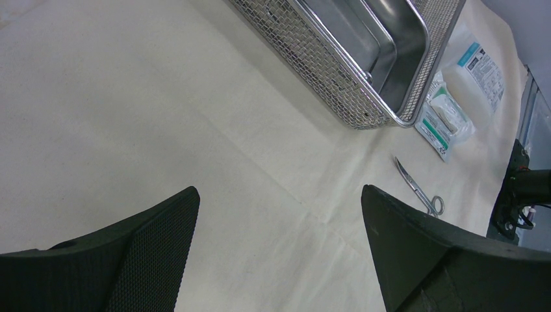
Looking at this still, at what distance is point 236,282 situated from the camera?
24.4cm

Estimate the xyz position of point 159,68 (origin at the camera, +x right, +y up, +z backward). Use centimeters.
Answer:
(-9.9, 7.1, -22.8)

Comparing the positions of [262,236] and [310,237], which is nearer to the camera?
[262,236]

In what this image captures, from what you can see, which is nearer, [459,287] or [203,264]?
[459,287]

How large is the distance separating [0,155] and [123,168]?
68 millimetres

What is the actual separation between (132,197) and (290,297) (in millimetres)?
171

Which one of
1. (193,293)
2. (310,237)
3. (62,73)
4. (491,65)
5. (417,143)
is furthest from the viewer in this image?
(491,65)

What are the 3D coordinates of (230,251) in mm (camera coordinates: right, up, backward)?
(-43, -83, -244)

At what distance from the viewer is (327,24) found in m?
0.33

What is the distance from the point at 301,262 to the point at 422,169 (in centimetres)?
23.4

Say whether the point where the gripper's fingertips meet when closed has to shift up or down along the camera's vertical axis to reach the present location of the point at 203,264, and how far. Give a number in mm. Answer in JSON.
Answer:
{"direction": "down", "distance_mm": 70}

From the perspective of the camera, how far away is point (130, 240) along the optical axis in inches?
3.18

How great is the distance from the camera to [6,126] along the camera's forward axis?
6.95 inches

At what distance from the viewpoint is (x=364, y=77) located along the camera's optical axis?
0.25 metres

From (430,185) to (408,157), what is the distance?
0.203ft

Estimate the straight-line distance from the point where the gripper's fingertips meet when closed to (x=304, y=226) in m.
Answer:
0.15

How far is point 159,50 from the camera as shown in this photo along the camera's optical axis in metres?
0.23

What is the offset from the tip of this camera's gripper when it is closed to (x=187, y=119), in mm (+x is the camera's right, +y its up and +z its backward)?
(-78, 50, -87)

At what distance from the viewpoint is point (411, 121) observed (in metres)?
0.28

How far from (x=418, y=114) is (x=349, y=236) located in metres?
0.15

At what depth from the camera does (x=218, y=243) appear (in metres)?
0.24

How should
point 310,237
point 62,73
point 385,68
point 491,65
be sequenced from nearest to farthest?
1. point 62,73
2. point 310,237
3. point 385,68
4. point 491,65

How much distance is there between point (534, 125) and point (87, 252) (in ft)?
2.77

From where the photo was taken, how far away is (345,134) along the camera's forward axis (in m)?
0.33

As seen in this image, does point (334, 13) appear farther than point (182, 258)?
Yes

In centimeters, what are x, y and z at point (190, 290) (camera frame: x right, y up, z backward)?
(-7.2, -10.8, -22.4)

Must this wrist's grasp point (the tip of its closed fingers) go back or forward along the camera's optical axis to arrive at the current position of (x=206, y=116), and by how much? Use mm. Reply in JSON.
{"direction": "forward", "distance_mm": 95}
